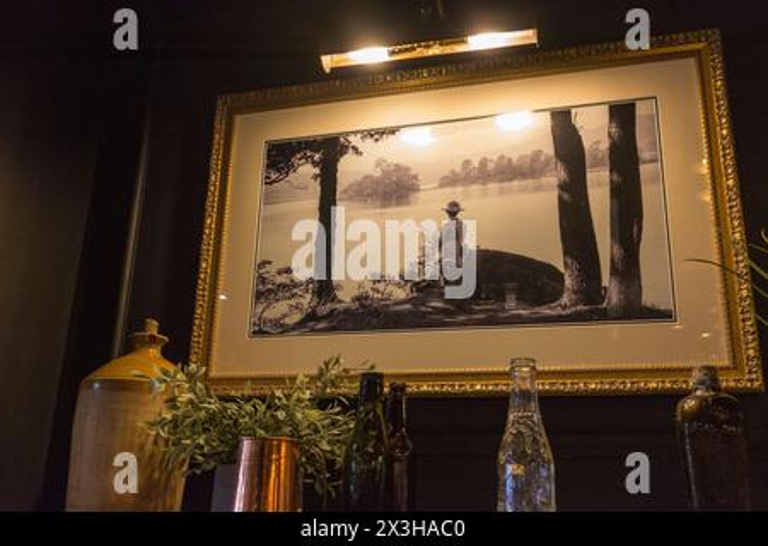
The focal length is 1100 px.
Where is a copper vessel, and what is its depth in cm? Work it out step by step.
Pixel: (268, 476)
Opposite edges: (265, 511), (272, 437)
Size in the image = √((272 - 265)² + (511 - 437)²) = 74 px
True size ≈ 9.8 cm
Depth = focal length × true size / size in the image = 1100 × 9.8 / 74 = 145.7 cm
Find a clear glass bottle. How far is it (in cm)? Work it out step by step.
Pixel: (524, 447)
Opposite edges: (523, 359), (526, 511)
Size in the image = √((526 - 523)² + (511 - 359)²) = 152 px
True size ≈ 20.6 cm
Depth = focal length × true size / size in the image = 1100 × 20.6 / 152 = 149.1 cm
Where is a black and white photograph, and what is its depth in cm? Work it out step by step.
Pixel: (494, 186)
Opposite edges: (258, 241), (664, 207)
Size in the image = √((664 - 258)² + (241 - 207)²) = 407 px
True size ≈ 67.5 cm
Depth = focal length × true size / size in the image = 1100 × 67.5 / 407 = 182.4 cm
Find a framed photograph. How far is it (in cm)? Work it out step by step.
Pixel: (483, 226)
Opposite edges: (202, 246), (739, 210)
Size in the image = √((739 - 202)² + (246 - 210)²) = 538 px
True size ≈ 89.4 cm
Depth = focal length × true size / size in the image = 1100 × 89.4 / 538 = 182.8 cm
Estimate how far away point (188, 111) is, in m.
2.087
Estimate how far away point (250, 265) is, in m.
1.924
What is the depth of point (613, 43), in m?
1.853
